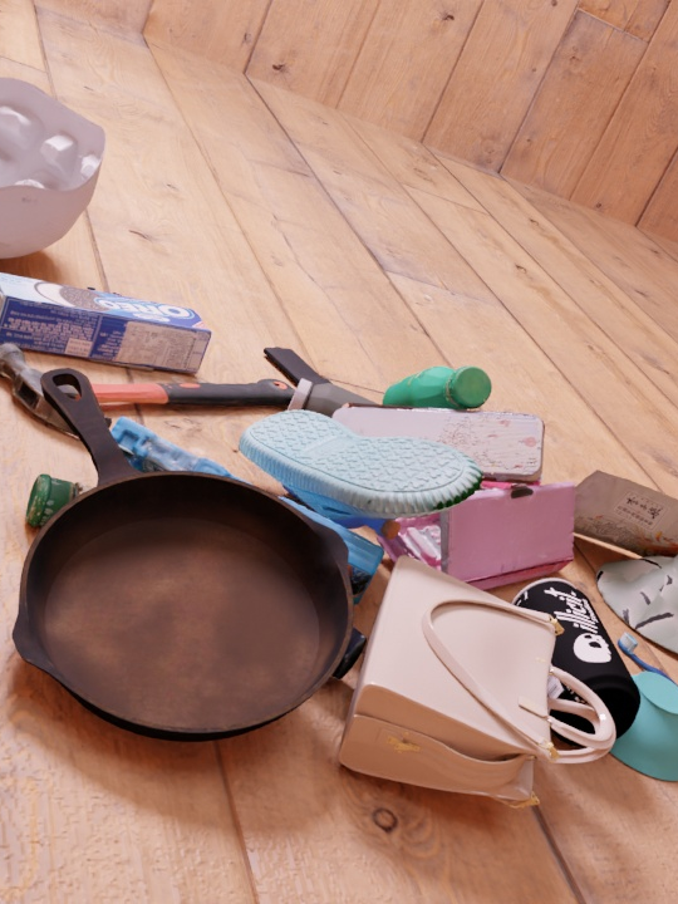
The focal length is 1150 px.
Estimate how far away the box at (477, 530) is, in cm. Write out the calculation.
Edges: (380, 543), (576, 499)
Actual size ≈ 19.9 cm
Size in pixels = √((576 - 380)² + (543 - 499)²) = 201 px
Depth = focal length · actual size / size in pixels = 1150 · 19.9 / 201 = 113.9 cm
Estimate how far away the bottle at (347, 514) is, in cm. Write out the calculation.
Edges: (287, 494), (398, 534)
Actual size ≈ 11.2 cm
Size in pixels = √((398 - 287)² + (534 - 494)²) = 118 px
Depth = focal length · actual size / size in pixels = 1150 · 11.2 / 118 = 109.2 cm
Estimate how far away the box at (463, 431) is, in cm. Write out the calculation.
Edges: (332, 418), (544, 439)
Actual size ≈ 21.8 cm
Size in pixels = √((544 - 332)² + (439 - 418)²) = 213 px
Depth = focal length · actual size / size in pixels = 1150 · 21.8 / 213 = 117.7 cm
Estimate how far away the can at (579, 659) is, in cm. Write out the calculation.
Edges: (563, 579), (618, 735)
Actual size ≈ 14.4 cm
Size in pixels = √((618 - 563)² + (735 - 579)²) = 165 px
Depth = focal length · actual size / size in pixels = 1150 · 14.4 / 165 = 100.4 cm
